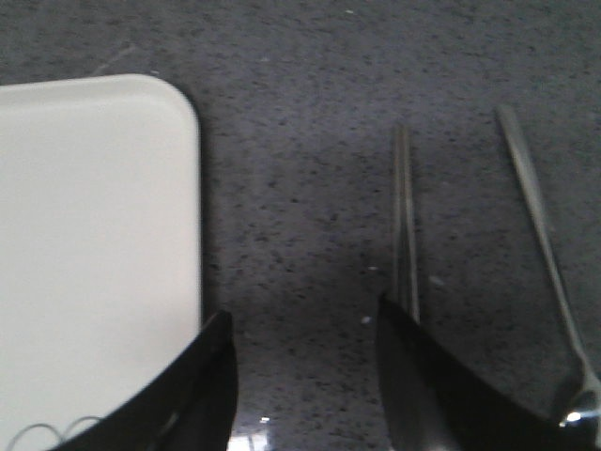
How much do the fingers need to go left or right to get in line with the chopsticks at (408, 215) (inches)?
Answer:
2.0 to the right
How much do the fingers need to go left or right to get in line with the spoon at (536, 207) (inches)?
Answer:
4.4 to the right
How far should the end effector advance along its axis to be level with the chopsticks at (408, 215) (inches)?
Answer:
4.5
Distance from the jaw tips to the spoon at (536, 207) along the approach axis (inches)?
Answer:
4.6
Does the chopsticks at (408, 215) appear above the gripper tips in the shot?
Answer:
yes
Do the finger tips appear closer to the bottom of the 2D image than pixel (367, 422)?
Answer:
no
